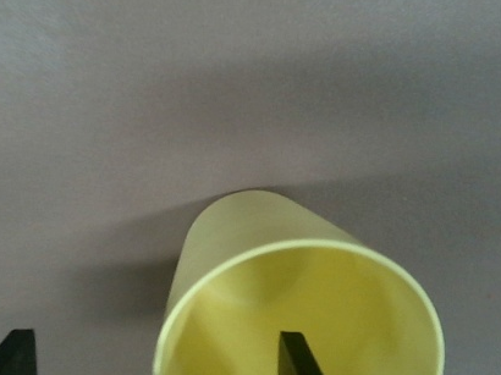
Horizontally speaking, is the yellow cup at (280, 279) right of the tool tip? yes
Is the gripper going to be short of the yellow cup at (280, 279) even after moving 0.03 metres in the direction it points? yes
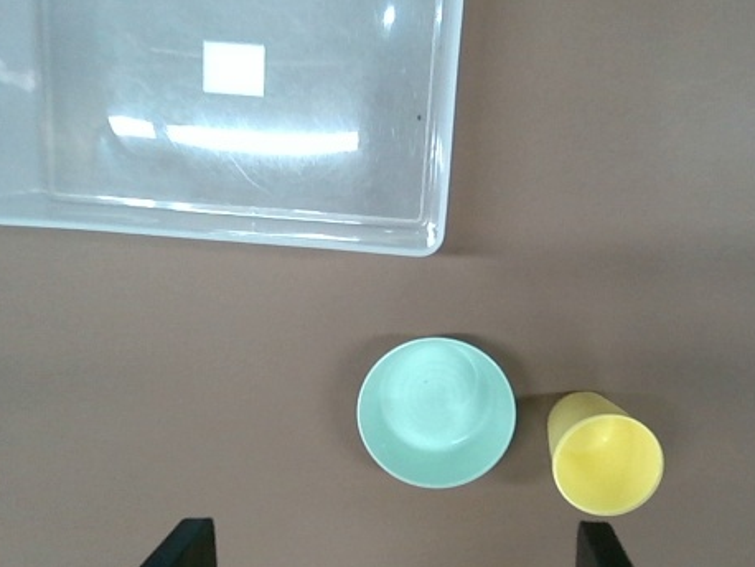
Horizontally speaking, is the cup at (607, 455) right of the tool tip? yes
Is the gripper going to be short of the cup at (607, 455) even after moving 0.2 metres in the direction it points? yes
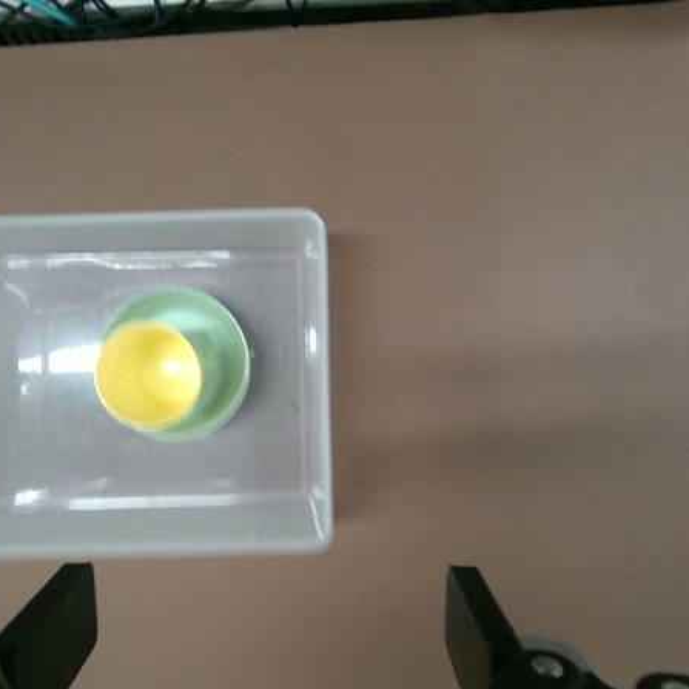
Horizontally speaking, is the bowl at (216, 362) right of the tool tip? no
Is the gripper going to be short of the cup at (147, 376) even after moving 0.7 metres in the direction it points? no
